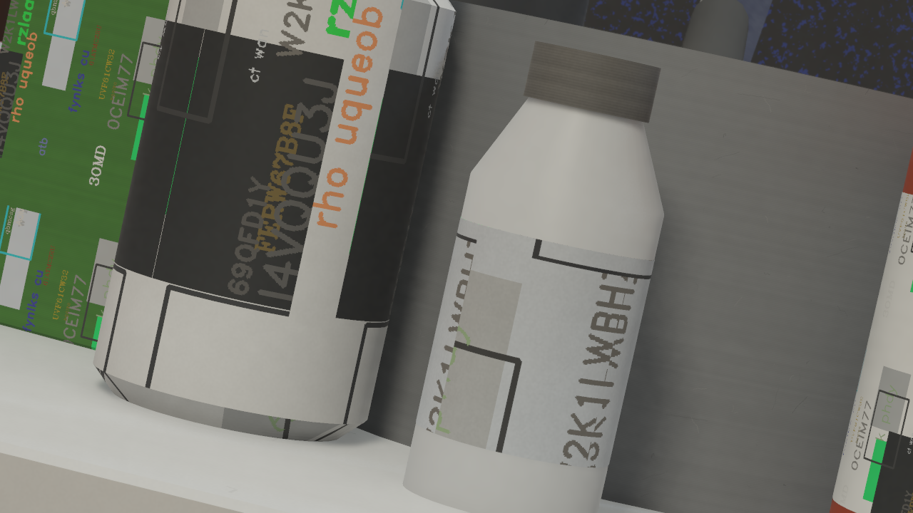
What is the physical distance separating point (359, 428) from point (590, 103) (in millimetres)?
142

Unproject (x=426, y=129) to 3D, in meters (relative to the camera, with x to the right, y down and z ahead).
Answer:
(-0.007, -0.032, 0.730)

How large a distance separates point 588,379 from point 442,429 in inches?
1.40

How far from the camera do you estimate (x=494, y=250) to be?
664 millimetres

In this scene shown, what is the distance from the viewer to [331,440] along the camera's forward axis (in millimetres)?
732

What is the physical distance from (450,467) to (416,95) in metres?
0.102

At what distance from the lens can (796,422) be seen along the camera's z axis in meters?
0.738

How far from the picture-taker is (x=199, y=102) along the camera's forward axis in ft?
2.324

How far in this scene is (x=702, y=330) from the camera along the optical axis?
0.730 metres

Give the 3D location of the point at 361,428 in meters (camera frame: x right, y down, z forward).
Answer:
(-0.025, 0.045, 0.767)

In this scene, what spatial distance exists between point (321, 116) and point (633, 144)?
3.18 inches

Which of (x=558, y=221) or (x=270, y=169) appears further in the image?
(x=270, y=169)

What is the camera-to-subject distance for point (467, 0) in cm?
101.8

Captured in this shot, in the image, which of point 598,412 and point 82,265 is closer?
point 598,412

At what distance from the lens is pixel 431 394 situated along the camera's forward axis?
675 millimetres

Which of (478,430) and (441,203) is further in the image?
(441,203)

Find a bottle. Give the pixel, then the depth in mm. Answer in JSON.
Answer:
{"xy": [543, 296], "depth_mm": 660}

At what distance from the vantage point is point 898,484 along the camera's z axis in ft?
2.250
